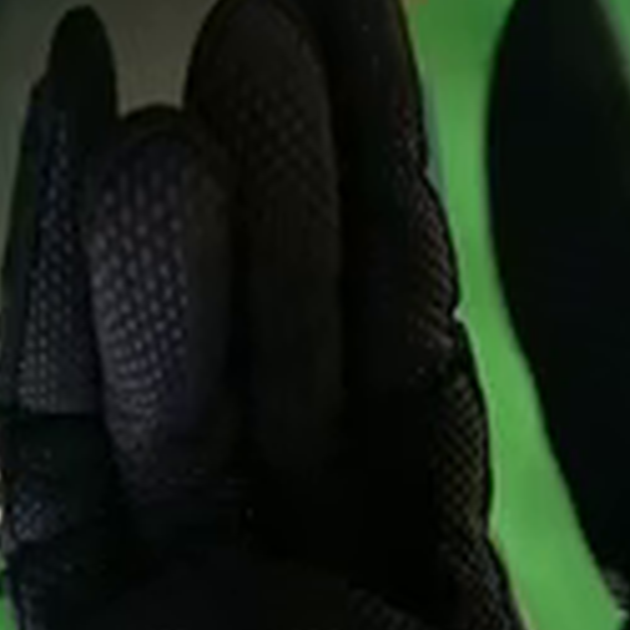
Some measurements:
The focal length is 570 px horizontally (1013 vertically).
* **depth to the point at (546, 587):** 149cm
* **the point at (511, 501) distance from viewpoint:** 145cm
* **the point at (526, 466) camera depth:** 144cm
